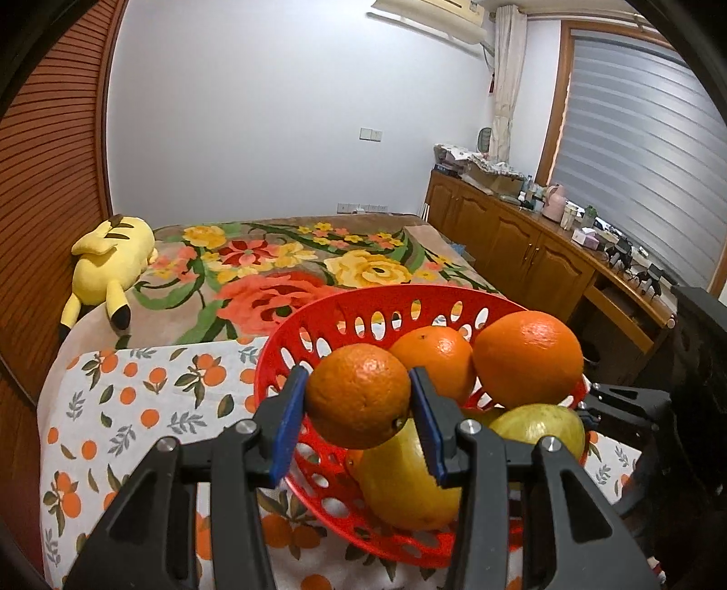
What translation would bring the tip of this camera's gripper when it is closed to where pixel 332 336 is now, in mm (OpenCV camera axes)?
(-24, -6, 99)

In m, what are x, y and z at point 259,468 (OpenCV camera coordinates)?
(-0.028, 0.046, 0.064)

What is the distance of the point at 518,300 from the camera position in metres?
1.487

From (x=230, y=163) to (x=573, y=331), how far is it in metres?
2.403

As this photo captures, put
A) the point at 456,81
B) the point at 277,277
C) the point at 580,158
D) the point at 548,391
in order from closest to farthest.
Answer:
the point at 548,391, the point at 277,277, the point at 580,158, the point at 456,81

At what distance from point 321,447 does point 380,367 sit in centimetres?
11.0

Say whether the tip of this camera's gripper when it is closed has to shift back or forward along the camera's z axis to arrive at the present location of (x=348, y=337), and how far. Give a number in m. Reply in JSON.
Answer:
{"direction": "forward", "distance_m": 0.113}

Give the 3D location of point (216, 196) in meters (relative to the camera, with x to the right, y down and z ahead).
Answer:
(-1.026, -0.745, 1.685)

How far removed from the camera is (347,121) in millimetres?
1684

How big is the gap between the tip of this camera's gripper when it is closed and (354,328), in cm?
11.9

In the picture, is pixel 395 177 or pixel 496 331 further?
pixel 395 177

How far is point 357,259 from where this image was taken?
3.561 ft

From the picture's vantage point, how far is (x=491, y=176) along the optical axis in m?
1.547

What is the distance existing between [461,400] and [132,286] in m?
0.884

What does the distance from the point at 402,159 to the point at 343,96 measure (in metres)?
0.700

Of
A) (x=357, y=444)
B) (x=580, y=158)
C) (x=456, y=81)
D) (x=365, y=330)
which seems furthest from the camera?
(x=456, y=81)

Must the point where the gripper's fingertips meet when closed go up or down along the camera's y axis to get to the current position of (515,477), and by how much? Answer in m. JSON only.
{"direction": "down", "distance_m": 0.021}

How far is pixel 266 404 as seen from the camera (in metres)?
0.091

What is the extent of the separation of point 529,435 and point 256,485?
4.76 inches

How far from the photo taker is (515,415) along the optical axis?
124 millimetres

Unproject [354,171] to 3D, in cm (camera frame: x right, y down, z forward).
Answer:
(-5.3, -98.0, 194.9)

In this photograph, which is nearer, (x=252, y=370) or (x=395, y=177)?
(x=252, y=370)

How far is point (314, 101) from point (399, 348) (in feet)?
6.364

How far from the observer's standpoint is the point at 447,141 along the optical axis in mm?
1997

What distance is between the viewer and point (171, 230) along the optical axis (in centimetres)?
100.4

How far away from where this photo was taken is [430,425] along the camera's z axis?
0.082 m

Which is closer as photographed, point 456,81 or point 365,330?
point 365,330
